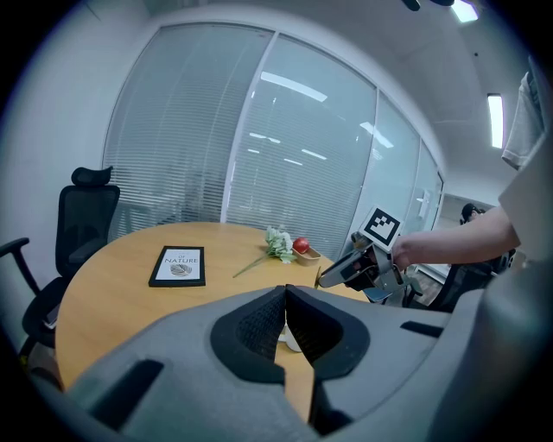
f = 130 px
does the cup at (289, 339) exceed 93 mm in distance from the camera Yes
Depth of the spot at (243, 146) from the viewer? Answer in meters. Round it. The camera is 0.74 m from the spot at (243, 146).
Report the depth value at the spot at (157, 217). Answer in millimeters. Roughly 719 mm from the viewpoint.
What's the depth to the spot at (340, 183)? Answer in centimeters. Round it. About 97 cm.
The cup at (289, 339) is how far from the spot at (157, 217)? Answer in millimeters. About 1050 mm.
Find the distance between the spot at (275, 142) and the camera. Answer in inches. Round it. 31 in, roughly.
